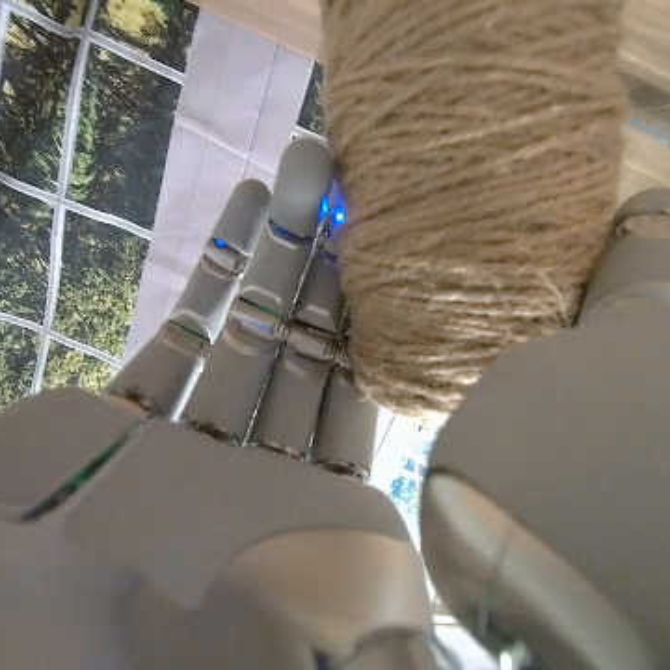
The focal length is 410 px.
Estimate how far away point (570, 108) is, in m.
0.078
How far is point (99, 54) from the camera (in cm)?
53.4
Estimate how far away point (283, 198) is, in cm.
10.5
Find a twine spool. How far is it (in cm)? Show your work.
Pixel: (473, 92)
Endpoints: (348, 207), (613, 207)
Size in pixels = 613 - 348 = 265 px
Physical size ≈ 5.5 cm
Distance from the camera = focal length * physical size / size in pixels = 410 * 5.5 / 265 = 8.5 cm
